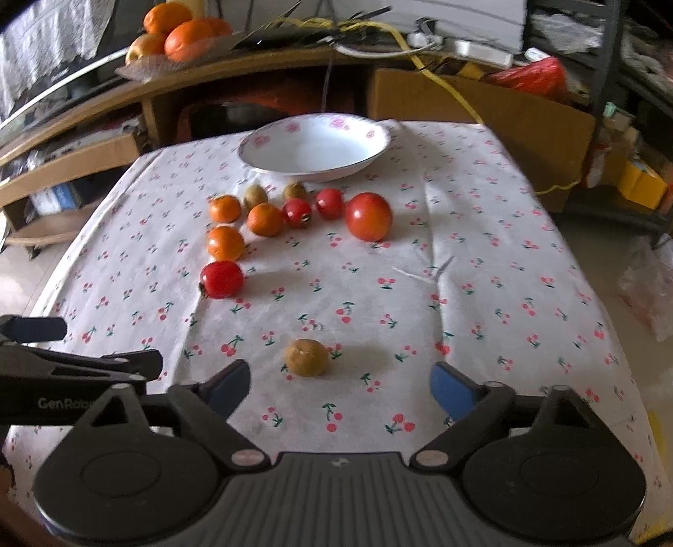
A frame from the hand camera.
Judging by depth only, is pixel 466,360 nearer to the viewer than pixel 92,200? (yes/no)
Yes
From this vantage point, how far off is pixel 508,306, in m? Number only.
0.220
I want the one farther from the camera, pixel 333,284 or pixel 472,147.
pixel 472,147
